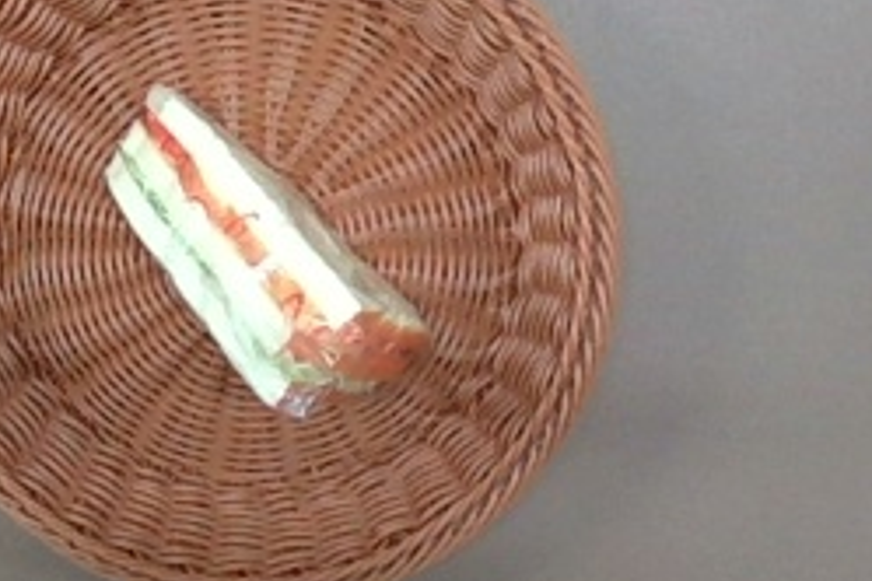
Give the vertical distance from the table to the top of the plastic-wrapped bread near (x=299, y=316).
130 mm
